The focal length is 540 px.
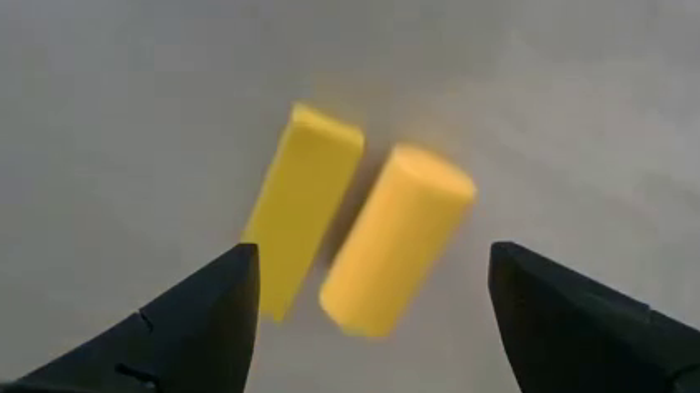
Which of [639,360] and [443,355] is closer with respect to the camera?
[639,360]

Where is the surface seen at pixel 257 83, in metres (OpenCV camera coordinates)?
(-0.031, -0.038, 0.178)

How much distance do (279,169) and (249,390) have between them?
0.124 metres

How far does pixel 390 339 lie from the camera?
22.9cm

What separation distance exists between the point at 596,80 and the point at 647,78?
1.7cm

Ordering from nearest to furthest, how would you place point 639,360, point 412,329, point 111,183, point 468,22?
point 639,360, point 468,22, point 111,183, point 412,329

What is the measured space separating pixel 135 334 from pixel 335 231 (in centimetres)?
13.8

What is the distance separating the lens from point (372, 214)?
6.73 inches

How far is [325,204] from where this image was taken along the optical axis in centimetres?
17.7

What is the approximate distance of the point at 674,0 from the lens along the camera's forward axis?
16.5cm

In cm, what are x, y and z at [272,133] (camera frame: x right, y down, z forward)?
(-2.7, -2.2, 18.7)

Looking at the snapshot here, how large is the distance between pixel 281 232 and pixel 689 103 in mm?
144

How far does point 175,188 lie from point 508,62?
0.125 m

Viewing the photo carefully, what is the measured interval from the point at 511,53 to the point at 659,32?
46 millimetres

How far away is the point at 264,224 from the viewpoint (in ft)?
0.586

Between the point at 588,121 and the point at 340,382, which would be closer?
the point at 588,121

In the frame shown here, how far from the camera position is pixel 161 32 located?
17.1cm

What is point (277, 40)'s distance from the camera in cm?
17.2

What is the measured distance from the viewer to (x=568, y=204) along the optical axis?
198 millimetres

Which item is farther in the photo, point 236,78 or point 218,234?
point 218,234

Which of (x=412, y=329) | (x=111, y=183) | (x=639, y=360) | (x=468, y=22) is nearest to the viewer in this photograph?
(x=639, y=360)

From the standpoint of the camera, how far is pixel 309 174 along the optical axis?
0.171 m

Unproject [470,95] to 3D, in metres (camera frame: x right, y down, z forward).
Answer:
(0.040, -0.034, 0.180)
